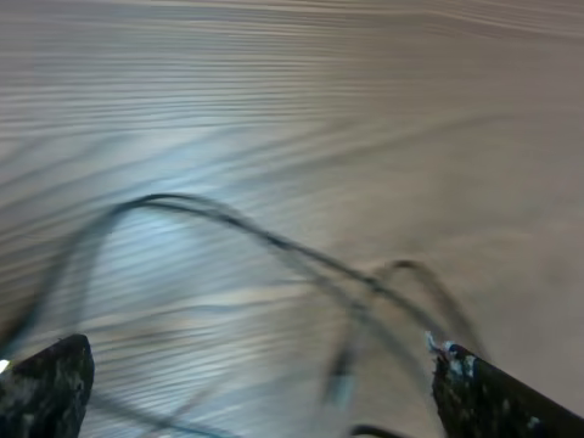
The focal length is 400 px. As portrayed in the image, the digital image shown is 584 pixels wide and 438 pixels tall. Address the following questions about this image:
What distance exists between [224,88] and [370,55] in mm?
144

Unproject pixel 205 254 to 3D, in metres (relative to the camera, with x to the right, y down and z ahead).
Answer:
(-0.063, 0.026, 0.281)

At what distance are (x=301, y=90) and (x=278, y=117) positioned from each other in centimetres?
3.2

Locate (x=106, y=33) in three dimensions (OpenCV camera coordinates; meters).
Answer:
(-0.126, -0.126, 0.260)

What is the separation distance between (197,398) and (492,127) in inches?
15.02

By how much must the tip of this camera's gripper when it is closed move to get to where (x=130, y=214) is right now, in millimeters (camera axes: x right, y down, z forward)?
(-102, -37, 165)

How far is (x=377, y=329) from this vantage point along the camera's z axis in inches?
13.49

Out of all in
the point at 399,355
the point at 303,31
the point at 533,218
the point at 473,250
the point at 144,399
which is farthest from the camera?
the point at 533,218

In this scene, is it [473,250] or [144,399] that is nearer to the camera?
[144,399]

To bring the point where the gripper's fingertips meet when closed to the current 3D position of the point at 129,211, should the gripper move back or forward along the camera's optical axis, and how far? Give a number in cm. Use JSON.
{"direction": "forward", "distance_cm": 16.5}

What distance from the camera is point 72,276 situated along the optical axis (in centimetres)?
24.3

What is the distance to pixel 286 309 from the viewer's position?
30.6 cm

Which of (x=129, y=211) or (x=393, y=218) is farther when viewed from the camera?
(x=393, y=218)

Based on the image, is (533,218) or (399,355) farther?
(533,218)

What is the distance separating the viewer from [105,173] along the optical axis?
0.255 metres

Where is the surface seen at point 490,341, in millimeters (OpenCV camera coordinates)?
(196, 121, 401)

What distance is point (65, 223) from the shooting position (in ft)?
0.796

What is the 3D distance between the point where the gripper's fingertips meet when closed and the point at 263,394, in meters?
0.222

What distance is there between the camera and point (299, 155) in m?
0.319

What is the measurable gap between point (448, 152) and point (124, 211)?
30.0 cm

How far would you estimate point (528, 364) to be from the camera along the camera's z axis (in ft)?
1.385

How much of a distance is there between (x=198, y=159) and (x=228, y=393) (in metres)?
0.170

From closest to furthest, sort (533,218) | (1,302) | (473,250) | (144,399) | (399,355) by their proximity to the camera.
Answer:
1. (1,302)
2. (144,399)
3. (399,355)
4. (473,250)
5. (533,218)

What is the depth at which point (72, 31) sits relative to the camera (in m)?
0.251

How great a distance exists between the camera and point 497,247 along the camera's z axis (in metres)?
0.412

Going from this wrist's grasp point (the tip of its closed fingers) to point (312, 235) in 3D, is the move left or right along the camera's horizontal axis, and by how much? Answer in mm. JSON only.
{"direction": "right", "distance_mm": 22}
